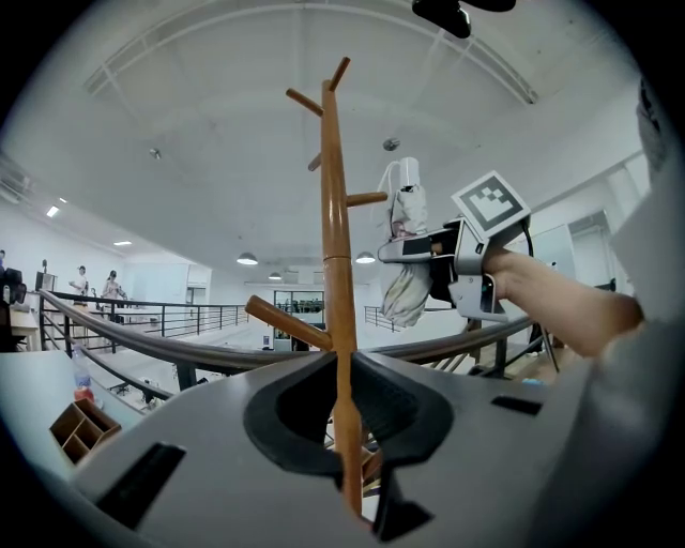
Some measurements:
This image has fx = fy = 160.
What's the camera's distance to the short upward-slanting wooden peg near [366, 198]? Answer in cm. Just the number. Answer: 23
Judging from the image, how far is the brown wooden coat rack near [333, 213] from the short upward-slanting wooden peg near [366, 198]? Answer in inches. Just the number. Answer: 3
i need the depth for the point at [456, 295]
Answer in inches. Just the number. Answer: 6
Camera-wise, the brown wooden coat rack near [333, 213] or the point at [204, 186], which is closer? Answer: brown wooden coat rack near [333, 213]
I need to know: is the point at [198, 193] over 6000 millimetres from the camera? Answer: no
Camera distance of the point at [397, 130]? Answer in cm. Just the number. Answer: 195
